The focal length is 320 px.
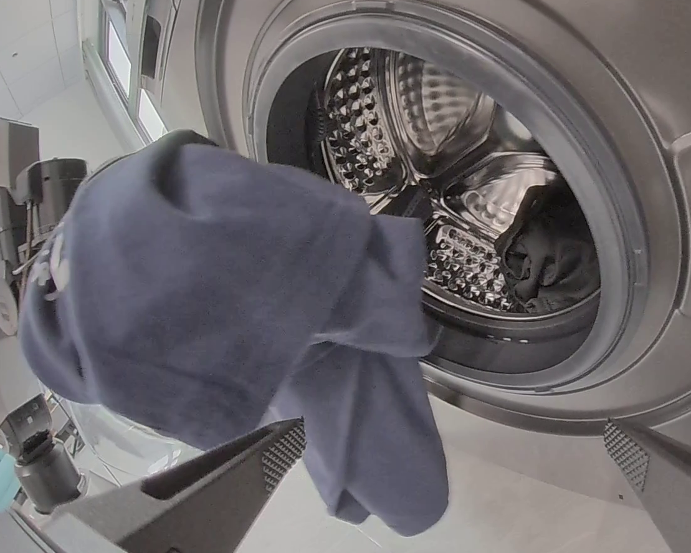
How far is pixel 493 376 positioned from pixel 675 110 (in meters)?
0.266

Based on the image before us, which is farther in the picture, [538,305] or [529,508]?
[529,508]

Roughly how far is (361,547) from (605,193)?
2.234 feet

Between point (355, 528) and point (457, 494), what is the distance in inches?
8.47

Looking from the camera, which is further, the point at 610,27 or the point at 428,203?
the point at 428,203

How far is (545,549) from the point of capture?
0.318 metres

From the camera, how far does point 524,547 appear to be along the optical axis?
0.341m

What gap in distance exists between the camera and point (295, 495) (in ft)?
2.298

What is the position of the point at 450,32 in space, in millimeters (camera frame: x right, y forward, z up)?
(34, 99, 93)

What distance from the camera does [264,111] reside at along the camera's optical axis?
224mm

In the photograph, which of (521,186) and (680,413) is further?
(521,186)

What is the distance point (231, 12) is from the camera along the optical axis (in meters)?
0.181

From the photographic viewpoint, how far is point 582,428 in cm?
21.7

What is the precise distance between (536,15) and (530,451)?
0.428 m

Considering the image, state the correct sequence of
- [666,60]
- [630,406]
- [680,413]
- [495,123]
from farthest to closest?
1. [495,123]
2. [630,406]
3. [680,413]
4. [666,60]

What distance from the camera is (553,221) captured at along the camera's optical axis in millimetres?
302

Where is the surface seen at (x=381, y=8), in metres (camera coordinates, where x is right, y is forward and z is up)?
(0.008, 0.112, 0.112)

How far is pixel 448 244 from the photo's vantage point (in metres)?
0.544

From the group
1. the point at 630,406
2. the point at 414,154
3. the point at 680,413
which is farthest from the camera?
the point at 414,154

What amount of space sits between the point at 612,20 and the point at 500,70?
44 millimetres

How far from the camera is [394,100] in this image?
0.491m

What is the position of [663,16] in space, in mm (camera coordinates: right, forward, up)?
(84, 45, 77)

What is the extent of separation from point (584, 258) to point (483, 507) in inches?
17.31
